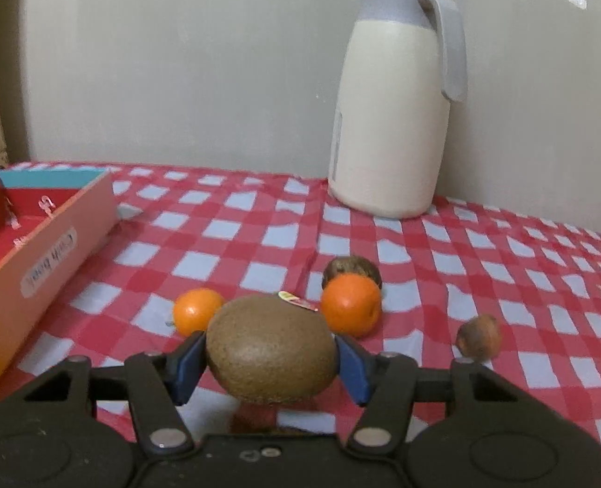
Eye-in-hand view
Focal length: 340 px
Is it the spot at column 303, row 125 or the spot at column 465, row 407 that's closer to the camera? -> the spot at column 465, row 407
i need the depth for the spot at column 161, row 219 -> 32.7 cm
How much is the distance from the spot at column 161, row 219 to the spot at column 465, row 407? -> 32.2 cm
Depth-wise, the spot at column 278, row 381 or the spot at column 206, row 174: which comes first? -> the spot at column 278, row 381
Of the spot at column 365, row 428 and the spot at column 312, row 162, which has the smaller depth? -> the spot at column 365, row 428
